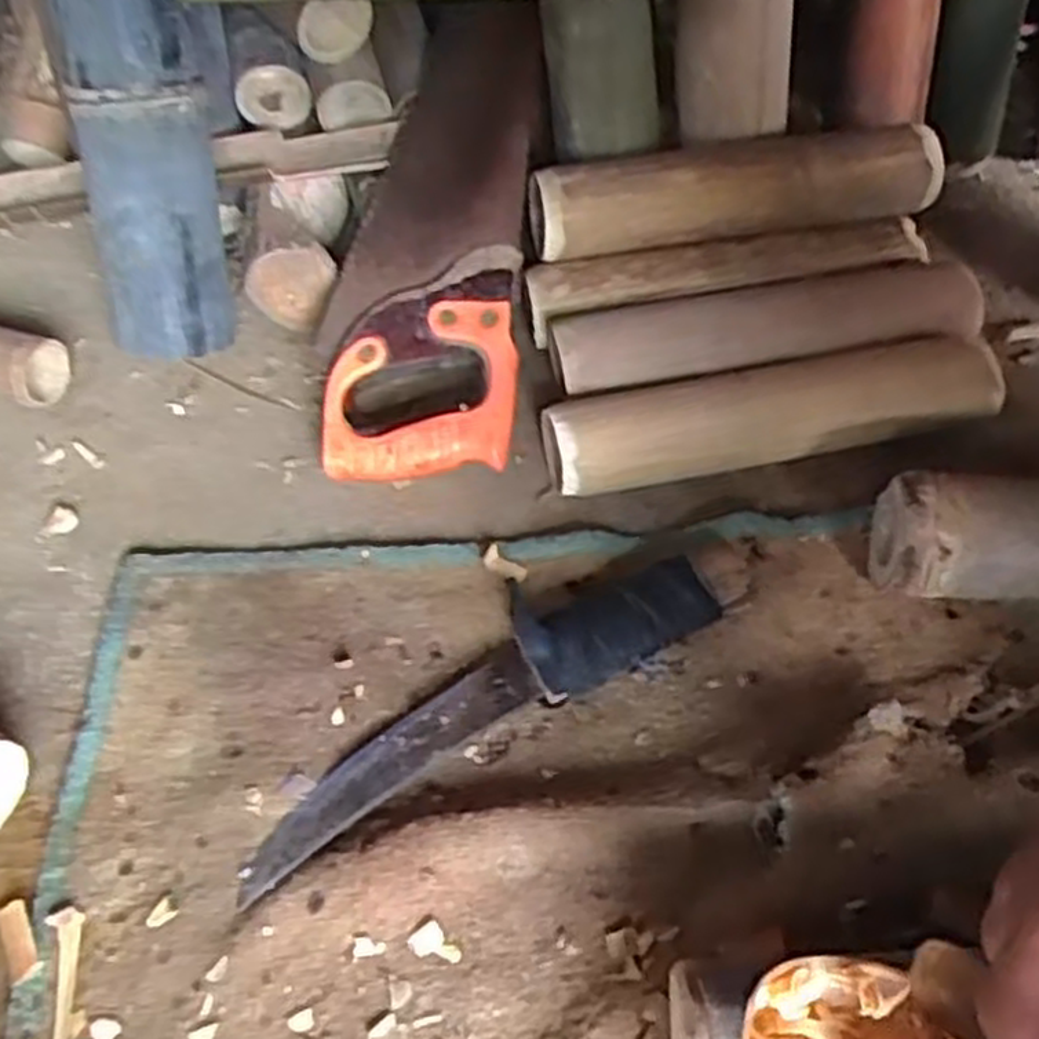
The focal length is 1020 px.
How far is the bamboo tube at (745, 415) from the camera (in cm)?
61.2
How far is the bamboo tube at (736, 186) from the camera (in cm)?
66.2
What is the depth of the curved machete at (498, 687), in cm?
51.8
